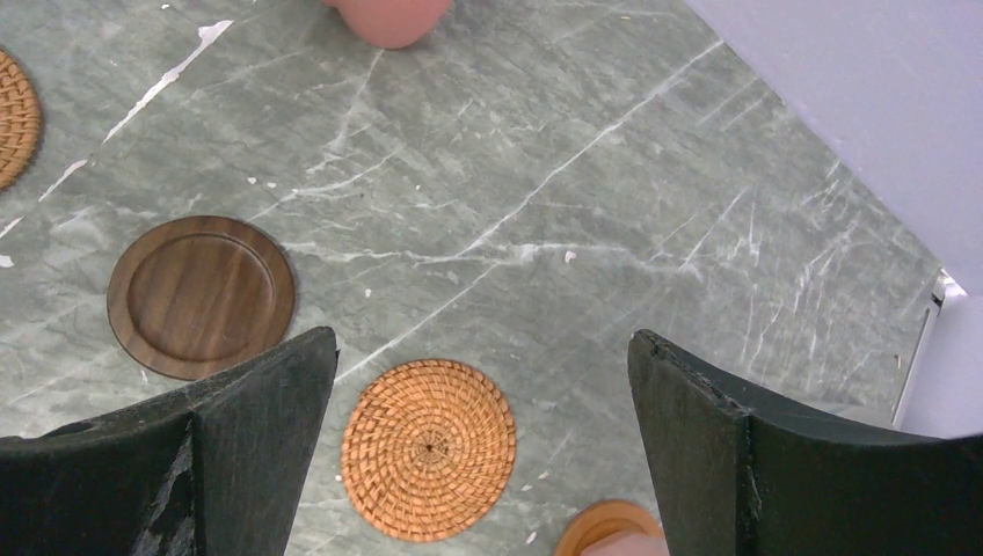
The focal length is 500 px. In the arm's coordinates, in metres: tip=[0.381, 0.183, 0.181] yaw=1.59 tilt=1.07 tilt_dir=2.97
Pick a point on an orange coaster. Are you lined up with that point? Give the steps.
Orange coaster: at (428, 445)
Going straight down, the gripper lands at: (401, 349)
Error right in the picture ~ 0.018 m
Error up in the picture ~ -0.057 m
Picture right, in the arm's axes = (cos(yaw), sin(yaw)) = (cos(1.59), sin(1.59)) = (-0.019, 1.000)
Picture up, in the arm's axes = (-sin(yaw), cos(yaw)) = (-1.000, -0.019)
Move = error right * picture right + error up * picture up = 0.018 * (-0.019, 1.000) + (-0.057) * (-1.000, -0.019) = (0.057, 0.019) m
Goal = tip + move = (0.381, 0.183) + (0.057, 0.019) = (0.438, 0.202) m
Distance to move = sqrt(0.057**2 + 0.019**2) = 0.060 m
Lined up (within 0.02 m)? 0.060 >= 0.02, so no
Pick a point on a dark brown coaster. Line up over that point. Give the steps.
Dark brown coaster: at (199, 298)
Going straight down, the gripper lands at: (401, 349)
Error right in the picture ~ -0.111 m
Error up in the picture ~ 0.026 m
Picture right, in the arm's axes = (cos(yaw), sin(yaw)) = (cos(1.59), sin(1.59)) = (-0.019, 1.000)
Picture up, in the arm's axes = (-sin(yaw), cos(yaw)) = (-1.000, -0.019)
Move = error right * picture right + error up * picture up = -0.111 * (-0.019, 1.000) + 0.026 * (-1.000, -0.019) = (-0.024, -0.111) m
Goal = tip + move = (0.381, 0.183) + (-0.024, -0.111) = (0.357, 0.072) m
Distance to move = sqrt((-0.024)**2 + (-0.111)**2) = 0.114 m
Lined up before the move (within 0.02 m)? 0.114 >= 0.02, so no
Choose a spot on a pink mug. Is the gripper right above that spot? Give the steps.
Pink mug: at (391, 23)
Going straight down, the gripper lands at: (401, 349)
Error right in the picture ~ -0.019 m
Error up in the picture ~ 0.190 m
Picture right, in the arm's axes = (cos(yaw), sin(yaw)) = (cos(1.59), sin(1.59)) = (-0.019, 1.000)
Picture up, in the arm's axes = (-sin(yaw), cos(yaw)) = (-1.000, -0.019)
Move = error right * picture right + error up * picture up = -0.019 * (-0.019, 1.000) + 0.190 * (-1.000, -0.019) = (-0.190, -0.023) m
Goal = tip + move = (0.381, 0.183) + (-0.190, -0.023) = (0.191, 0.160) m
Distance to move = sqrt((-0.190)**2 + (-0.023)**2) = 0.191 m
Lined up (within 0.02 m)? 0.191 >= 0.02, so no
